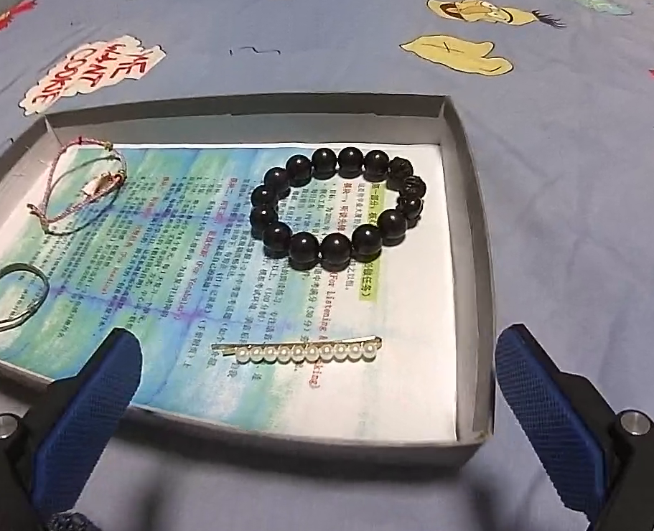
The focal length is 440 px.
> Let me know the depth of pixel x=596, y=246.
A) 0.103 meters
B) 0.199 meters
B) 0.199 meters
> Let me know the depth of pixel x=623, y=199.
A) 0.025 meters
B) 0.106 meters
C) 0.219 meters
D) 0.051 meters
C) 0.219 meters
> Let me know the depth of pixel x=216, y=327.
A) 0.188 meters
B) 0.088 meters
A) 0.188 meters
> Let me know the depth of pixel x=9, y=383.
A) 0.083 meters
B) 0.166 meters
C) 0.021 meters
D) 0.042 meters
B) 0.166 meters
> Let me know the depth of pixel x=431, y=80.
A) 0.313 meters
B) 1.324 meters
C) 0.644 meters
A) 0.313 meters
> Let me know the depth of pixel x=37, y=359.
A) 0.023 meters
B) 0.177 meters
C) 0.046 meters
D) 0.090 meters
B) 0.177 meters
